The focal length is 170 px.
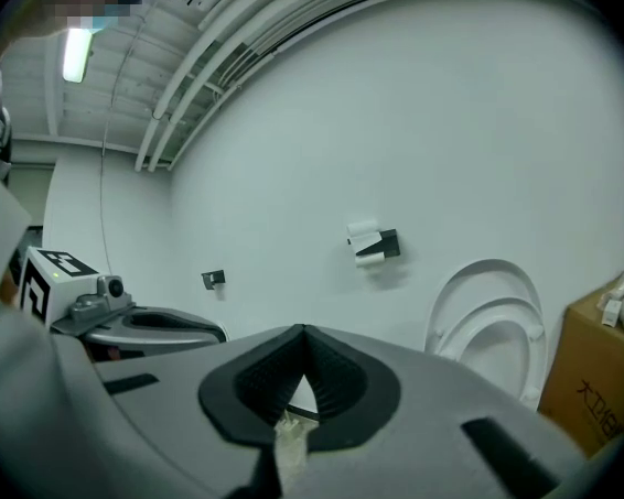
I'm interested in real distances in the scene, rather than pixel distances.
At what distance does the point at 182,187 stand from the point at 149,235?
0.690 metres

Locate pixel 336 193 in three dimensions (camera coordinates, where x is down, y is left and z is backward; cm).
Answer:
(-23.9, -10.7, -68.4)

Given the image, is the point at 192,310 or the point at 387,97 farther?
the point at 192,310

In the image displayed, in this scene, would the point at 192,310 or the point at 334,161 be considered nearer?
the point at 334,161

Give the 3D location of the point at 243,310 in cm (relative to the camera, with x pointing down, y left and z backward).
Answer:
(41.9, 46.7, -105.2)

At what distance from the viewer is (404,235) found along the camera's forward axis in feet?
1.873

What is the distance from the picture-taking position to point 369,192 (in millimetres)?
618

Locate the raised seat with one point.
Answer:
(497, 336)

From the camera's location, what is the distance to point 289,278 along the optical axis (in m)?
0.834

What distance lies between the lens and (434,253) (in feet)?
1.711

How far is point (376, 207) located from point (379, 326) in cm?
47.9

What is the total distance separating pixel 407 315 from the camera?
0.576 meters

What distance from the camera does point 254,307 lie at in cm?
99.0

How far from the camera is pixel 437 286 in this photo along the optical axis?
1.715 feet

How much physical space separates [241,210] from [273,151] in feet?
1.362

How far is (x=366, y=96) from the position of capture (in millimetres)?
571

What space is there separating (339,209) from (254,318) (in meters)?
0.848

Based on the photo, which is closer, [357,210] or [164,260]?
[357,210]
